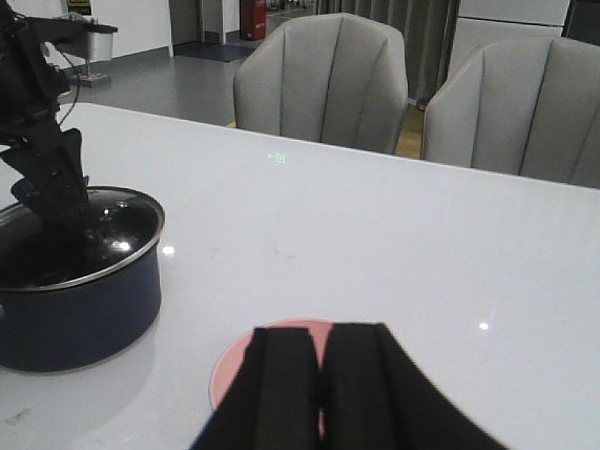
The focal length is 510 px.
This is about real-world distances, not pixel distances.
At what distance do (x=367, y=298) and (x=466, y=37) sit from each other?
6.515 feet

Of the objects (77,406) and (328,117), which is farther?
(328,117)

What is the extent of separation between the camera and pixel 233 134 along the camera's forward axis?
1.011 meters

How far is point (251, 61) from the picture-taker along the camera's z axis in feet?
4.039

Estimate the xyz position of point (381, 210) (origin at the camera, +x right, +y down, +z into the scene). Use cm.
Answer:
(11.7, -2.0, 72.9)

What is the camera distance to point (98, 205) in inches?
19.38

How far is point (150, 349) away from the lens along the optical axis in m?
0.478

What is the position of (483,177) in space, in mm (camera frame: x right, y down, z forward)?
(300, -78, 834)

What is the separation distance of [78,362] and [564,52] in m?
1.080

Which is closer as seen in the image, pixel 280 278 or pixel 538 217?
pixel 280 278

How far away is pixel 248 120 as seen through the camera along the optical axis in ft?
4.124

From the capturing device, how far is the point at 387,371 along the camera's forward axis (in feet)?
0.317

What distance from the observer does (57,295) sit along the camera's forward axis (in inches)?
16.01

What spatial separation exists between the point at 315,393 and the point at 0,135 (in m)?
0.383

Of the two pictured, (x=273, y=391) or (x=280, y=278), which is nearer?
(x=273, y=391)

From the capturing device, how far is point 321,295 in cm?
55.2

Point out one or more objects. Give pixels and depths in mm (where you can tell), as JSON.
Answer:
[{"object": "pink bowl", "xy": [232, 367]}, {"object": "pot", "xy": [68, 299], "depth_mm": 412}]

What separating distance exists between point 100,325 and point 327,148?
1.921 ft
